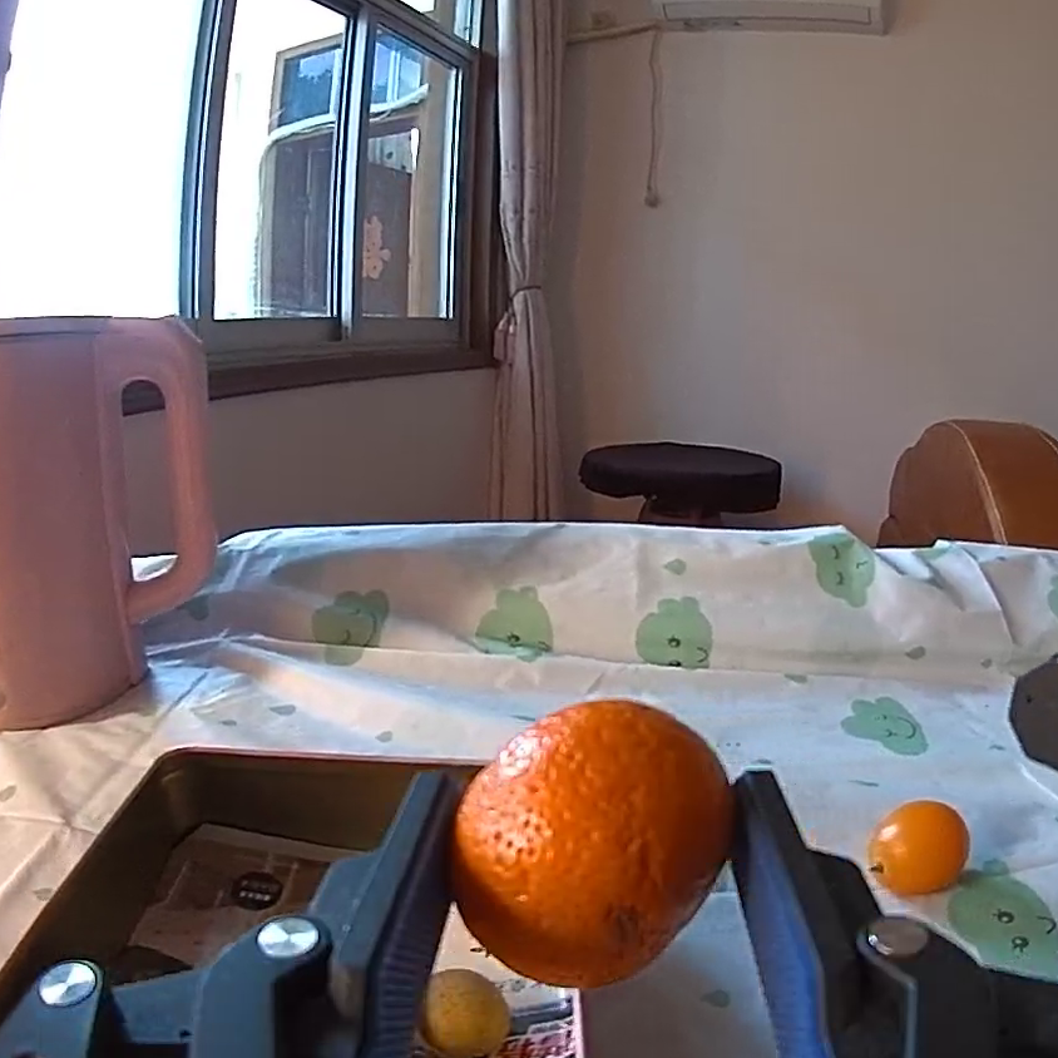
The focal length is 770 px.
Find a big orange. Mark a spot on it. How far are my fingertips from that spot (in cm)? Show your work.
Where the fingertips would meet: pixel (591, 797), depth ≈ 13.1 cm
Big orange: pixel (598, 827), depth ≈ 9.4 cm
Forward = object depth − fingertip depth = 9.4 − 13.1 = -3.7 cm
Right of the fingertips ≈ 0.1 cm
Down from the fingertips ≈ -0.5 cm
Straight-line distance = √(forward² + right² + down²) = √((-3.7)² + 0.1² + (-0.5)²) = 3.7 cm
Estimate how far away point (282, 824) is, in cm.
26.0
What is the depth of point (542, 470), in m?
2.46
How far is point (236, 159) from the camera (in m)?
1.32
